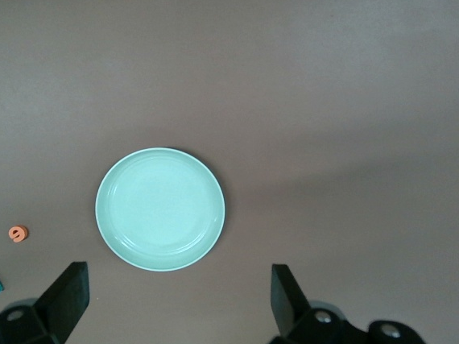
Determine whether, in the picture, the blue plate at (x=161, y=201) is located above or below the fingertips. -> above
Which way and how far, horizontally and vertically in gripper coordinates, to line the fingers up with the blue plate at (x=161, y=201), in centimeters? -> left: 5.2 centimeters, then down: 4.7 centimeters
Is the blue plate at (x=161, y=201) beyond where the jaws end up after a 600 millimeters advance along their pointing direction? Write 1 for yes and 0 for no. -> 0
